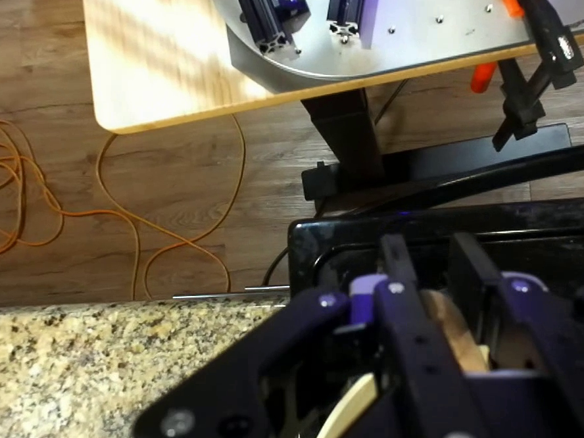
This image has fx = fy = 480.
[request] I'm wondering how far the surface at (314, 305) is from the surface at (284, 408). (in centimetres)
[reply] 2.5cm
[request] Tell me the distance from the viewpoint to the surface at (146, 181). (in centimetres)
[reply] 143.1cm
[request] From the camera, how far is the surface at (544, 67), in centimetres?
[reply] 36.3cm
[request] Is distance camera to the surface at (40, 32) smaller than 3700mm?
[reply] yes
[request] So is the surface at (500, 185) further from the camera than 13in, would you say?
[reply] yes
